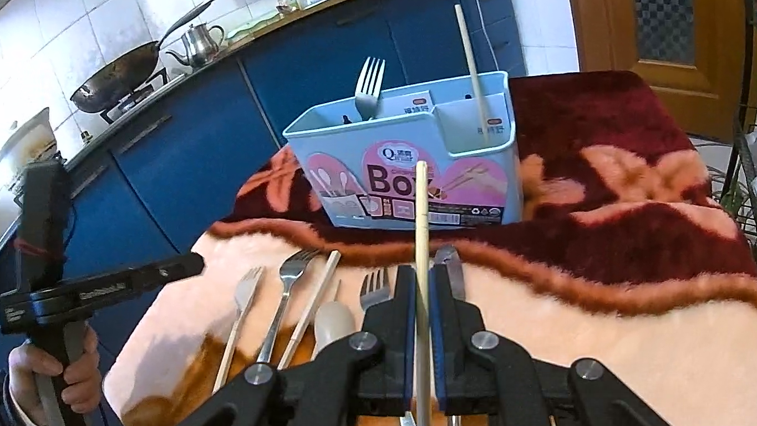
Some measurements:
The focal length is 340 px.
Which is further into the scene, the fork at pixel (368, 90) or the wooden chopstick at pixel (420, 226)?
the fork
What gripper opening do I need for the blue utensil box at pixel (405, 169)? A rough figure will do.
12 centimeters
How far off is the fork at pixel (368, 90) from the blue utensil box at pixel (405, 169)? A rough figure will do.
9 centimeters
